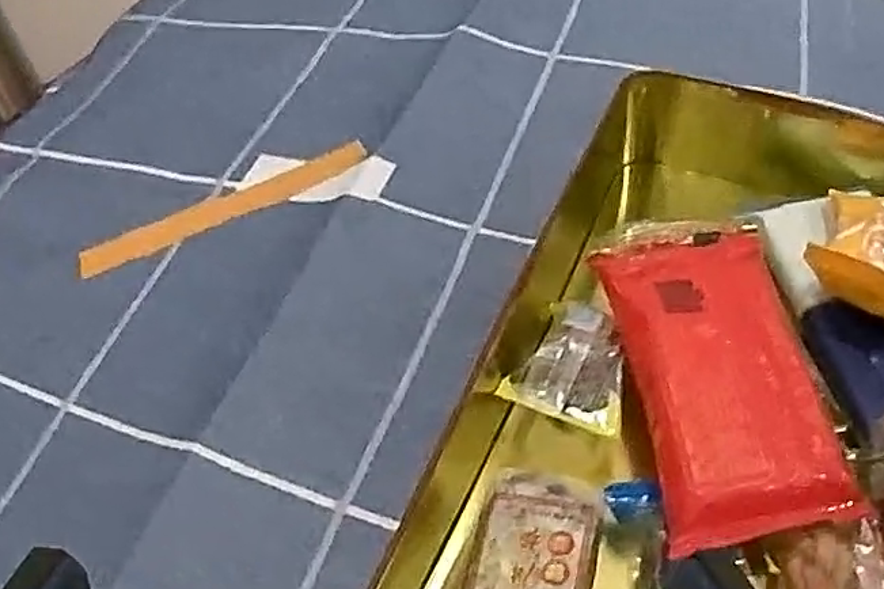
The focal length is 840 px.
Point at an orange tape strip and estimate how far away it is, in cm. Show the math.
Location: (175, 228)
Opposite edges: (79, 267), (366, 151)
Size in the image = √((366 - 79)² + (267 - 151)²) = 310 px
Physical size ≈ 13.9 cm
Depth = focal length · physical size / size in the image = 840 · 13.9 / 310 = 37.7 cm
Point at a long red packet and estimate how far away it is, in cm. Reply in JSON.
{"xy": [748, 455], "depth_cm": 21.3}
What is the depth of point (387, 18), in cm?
43.7
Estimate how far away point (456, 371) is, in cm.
28.9
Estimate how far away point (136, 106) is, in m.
0.43
